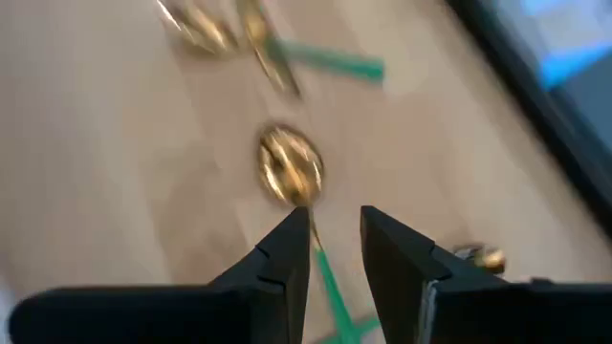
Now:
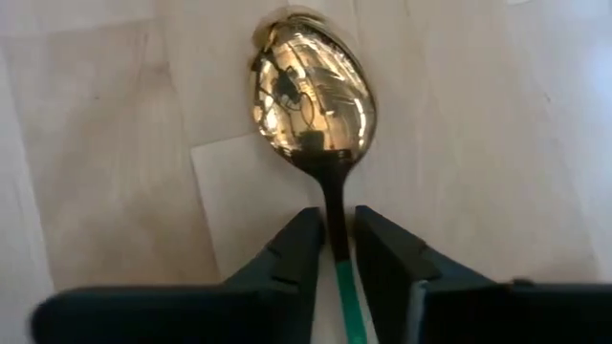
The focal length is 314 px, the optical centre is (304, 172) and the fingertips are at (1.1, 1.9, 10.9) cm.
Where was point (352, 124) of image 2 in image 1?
[311, 174]
